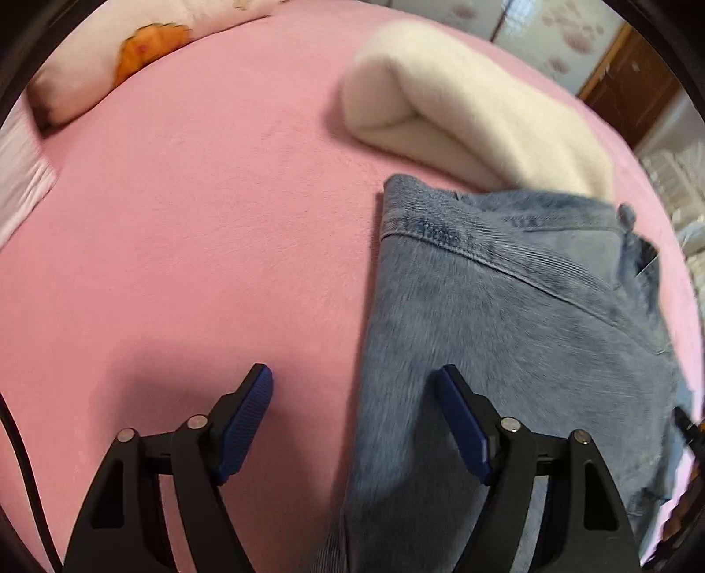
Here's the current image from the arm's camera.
Query: How far are pixel (239, 293) and pixel (478, 155) from each other (centimeters)? Round it.
Result: 17 cm
Query: I'd like the distance from the camera to pixel (239, 293). In centimeters, please. Round it.
Result: 11 cm
Query: Work out how far pixel (478, 155) is from the camera's viewpoint. In centimeters, please. Round it.
Result: 15 cm
